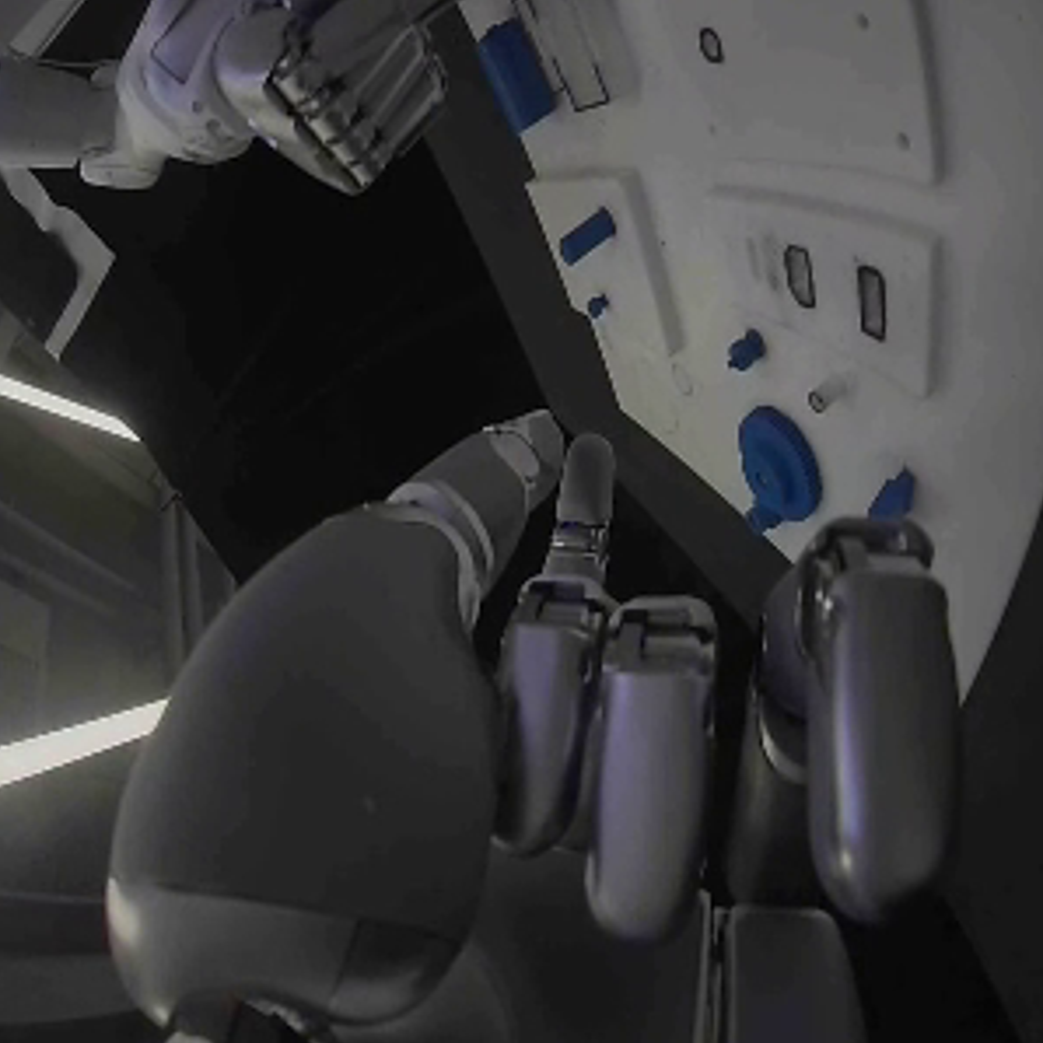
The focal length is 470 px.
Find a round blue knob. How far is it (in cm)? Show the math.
Pixel: (782, 467)
Opposite edges: (767, 409), (792, 518)
Size in pixels = √((792 - 767)² + (518 - 409)²) = 112 px
True size ≈ 5.6 cm
Distance from the camera = focal length · true size / size in pixels = 470 · 5.6 / 112 = 23.5 cm
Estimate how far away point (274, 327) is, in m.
1.231
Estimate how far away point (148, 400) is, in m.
1.312
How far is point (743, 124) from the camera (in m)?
0.137
